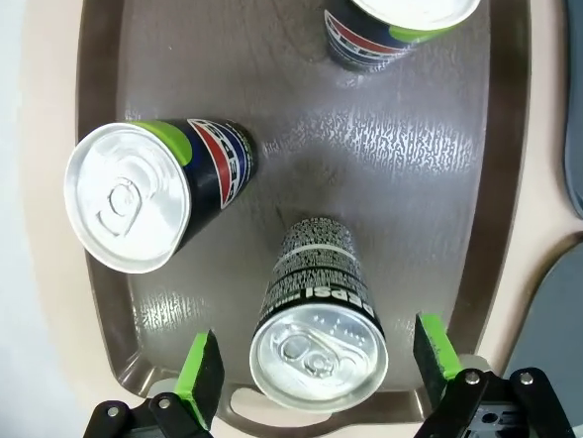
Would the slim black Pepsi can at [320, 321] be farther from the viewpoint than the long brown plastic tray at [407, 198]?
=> nope
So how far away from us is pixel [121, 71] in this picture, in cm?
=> around 21.2 cm
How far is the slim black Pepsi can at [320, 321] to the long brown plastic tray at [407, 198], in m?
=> around 0.134 m
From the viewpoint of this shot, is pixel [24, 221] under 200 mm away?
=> nope
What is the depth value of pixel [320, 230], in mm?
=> around 201 mm
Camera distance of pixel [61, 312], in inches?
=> around 10.9 in
